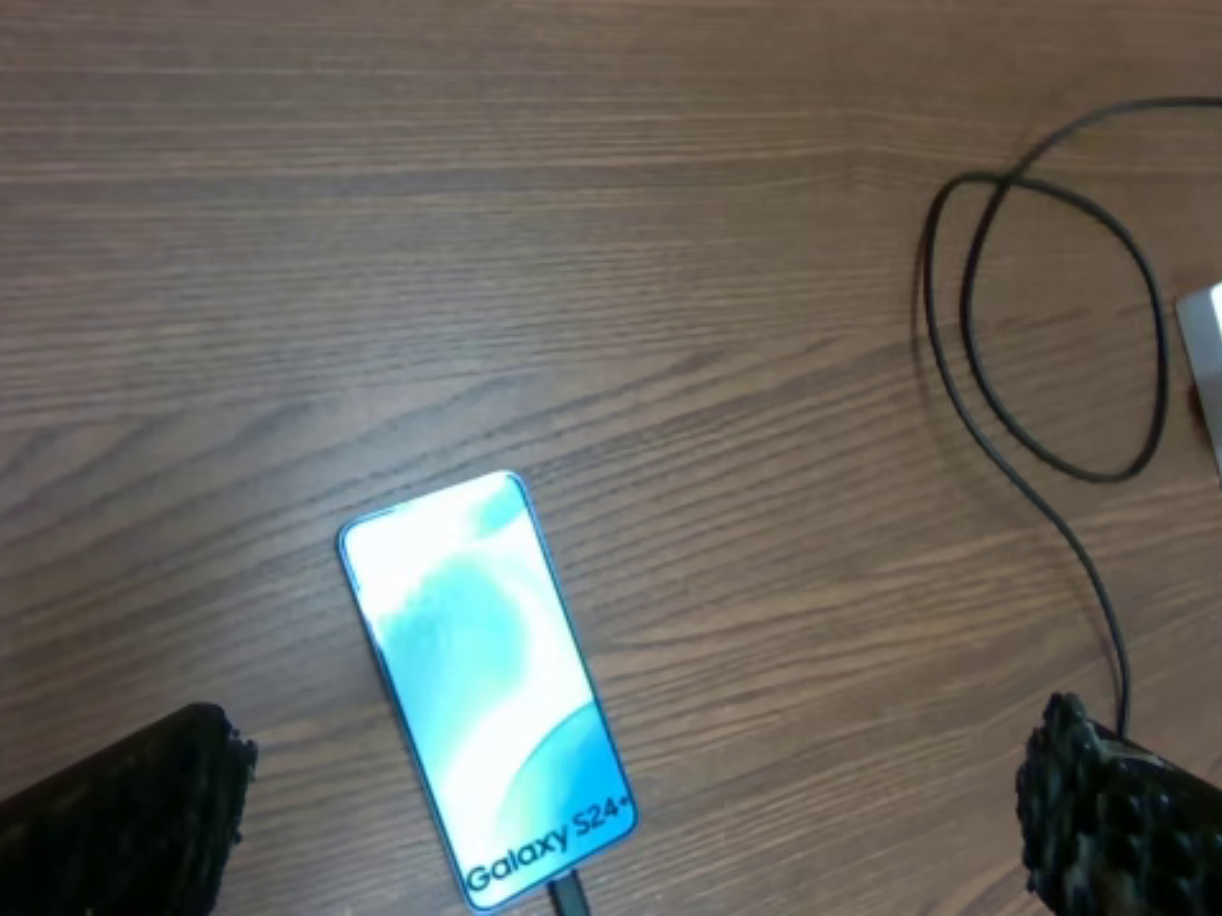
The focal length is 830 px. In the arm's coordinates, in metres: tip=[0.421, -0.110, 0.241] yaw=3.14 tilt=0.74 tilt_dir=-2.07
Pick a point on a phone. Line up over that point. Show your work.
Phone: at (447, 560)
Spot straight below the gripper: (381, 650)
Error right in the picture ≈ 0.022 m
Error up in the picture ≈ 0.035 m
Picture right, in the arm's axes = (cos(yaw), sin(yaw)) = (cos(3.14), sin(3.14)) = (-1.000, 0.002)
Picture up, in the arm's axes = (-sin(yaw), cos(yaw)) = (-0.002, -1.000)
Move = error right · picture right + error up · picture up = 0.022 · (-1.000, 0.002) + 0.035 · (-0.002, -1.000) = (-0.022, -0.035) m
Target = tip + move = (0.421, -0.110) + (-0.022, -0.035) = (0.399, -0.145) m
Distance to move = √((-0.022)² + (-0.035)²) = 0.041 m
Lined up before moving (within 0.02 m)? 0.041 ≥ 0.02, so no
